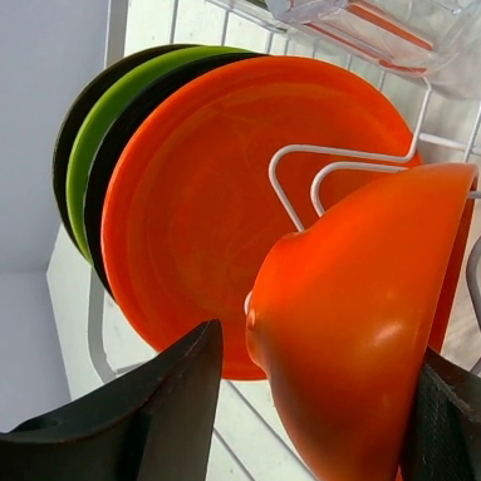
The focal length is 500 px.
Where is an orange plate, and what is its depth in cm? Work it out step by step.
Location: (207, 178)
Edges: (145, 339), (321, 61)
Span in the image = sqrt((321 - 145)^2 + (339 - 61)^2) = 329 px
True span: about 13.7 cm
Depth = focal length * true span / span in the image = 500 * 13.7 / 329 = 20.8 cm
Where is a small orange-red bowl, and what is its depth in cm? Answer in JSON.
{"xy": [357, 354], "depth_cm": 11.1}
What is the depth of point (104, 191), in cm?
20.3
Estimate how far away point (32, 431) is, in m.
0.066
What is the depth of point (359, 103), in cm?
20.9
